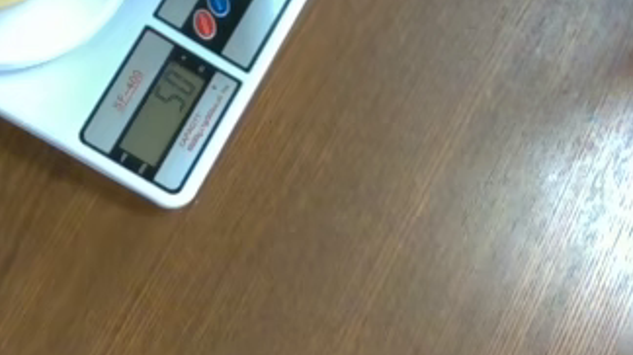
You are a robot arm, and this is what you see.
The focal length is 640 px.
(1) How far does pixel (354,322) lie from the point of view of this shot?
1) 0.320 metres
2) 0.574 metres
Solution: 1
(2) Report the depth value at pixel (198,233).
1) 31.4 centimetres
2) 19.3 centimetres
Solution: 1
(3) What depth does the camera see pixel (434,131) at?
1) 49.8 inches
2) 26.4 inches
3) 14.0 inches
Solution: 3
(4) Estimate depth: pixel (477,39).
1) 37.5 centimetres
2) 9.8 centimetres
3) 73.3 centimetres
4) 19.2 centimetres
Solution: 1
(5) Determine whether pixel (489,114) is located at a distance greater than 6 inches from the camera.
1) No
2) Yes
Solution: 2
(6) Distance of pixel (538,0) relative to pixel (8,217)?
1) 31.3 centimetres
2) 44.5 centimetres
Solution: 1
